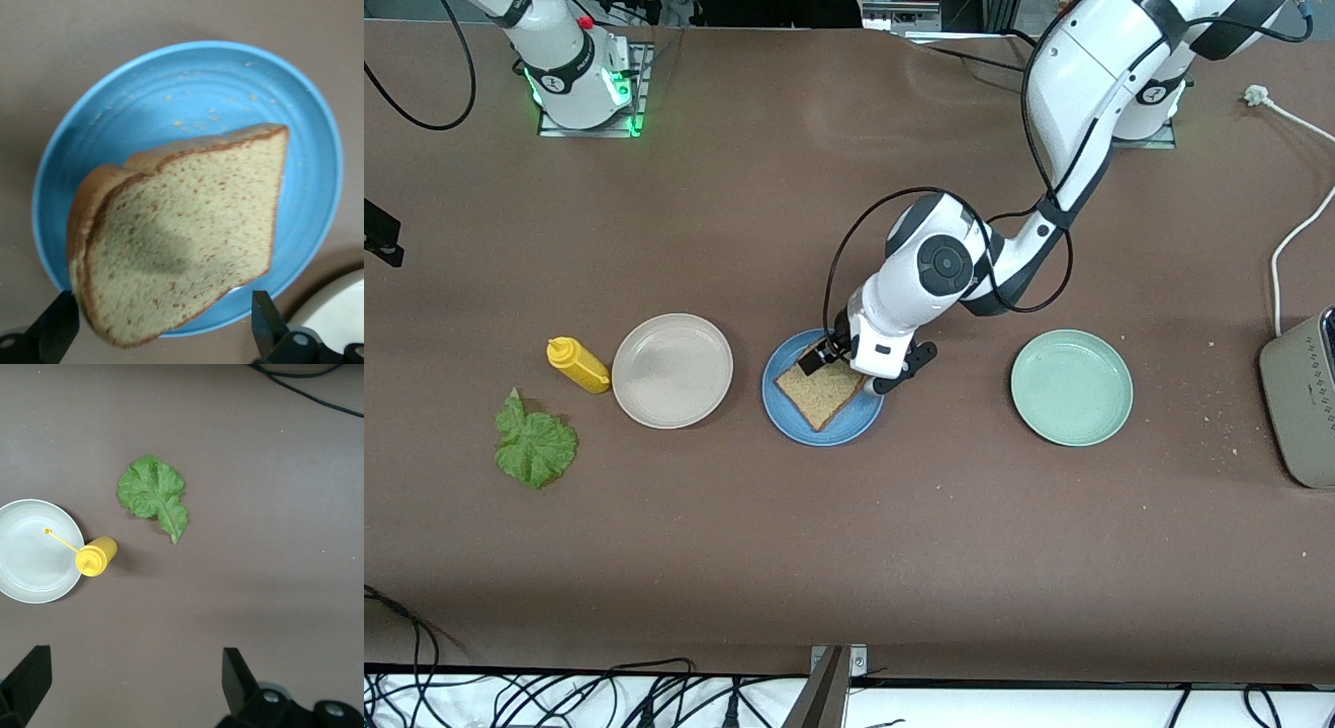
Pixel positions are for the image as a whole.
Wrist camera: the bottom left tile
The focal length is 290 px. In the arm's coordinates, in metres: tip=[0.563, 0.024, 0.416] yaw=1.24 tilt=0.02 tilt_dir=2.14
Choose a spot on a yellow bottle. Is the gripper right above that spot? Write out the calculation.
Yellow bottle: pixel (97, 554)
Where the gripper would land: (148, 555)
Gap right in the picture: about -0.072 m
Gap up in the picture: about 0.023 m
Picture right, in the arm's axes = (cos(yaw), sin(yaw)) = (cos(1.24), sin(1.24)) = (0.325, 0.946)
Picture up, in the arm's axes = (-sin(yaw), cos(yaw)) = (-0.946, 0.325)
Move = gap right * picture right + gap up * picture up = -0.072 * (0.325, 0.946) + 0.023 * (-0.946, 0.325) = (-0.045, -0.061) m
Target = tip + move = (0.563, 0.024) + (-0.045, -0.061) = (0.518, -0.037) m
Length of the move = sqrt((-0.045)^2 + (-0.061)^2) = 0.076 m
Lined up (within 0.02 m)? 0.076 >= 0.02, so no
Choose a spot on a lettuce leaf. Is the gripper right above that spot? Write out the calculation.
Lettuce leaf: pixel (153, 495)
Where the gripper would land: (148, 555)
Gap right in the picture: about 0.010 m
Gap up in the picture: about 0.116 m
Picture right, in the arm's axes = (cos(yaw), sin(yaw)) = (cos(1.24), sin(1.24)) = (0.325, 0.946)
Picture up, in the arm's axes = (-sin(yaw), cos(yaw)) = (-0.946, 0.325)
Move = gap right * picture right + gap up * picture up = 0.010 * (0.325, 0.946) + 0.116 * (-0.946, 0.325) = (-0.106, 0.047) m
Target = tip + move = (0.563, 0.024) + (-0.106, 0.047) = (0.457, 0.071) m
Length of the move = sqrt((-0.106)^2 + 0.047^2) = 0.116 m
Lined up (within 0.02 m)? 0.116 >= 0.02, so no
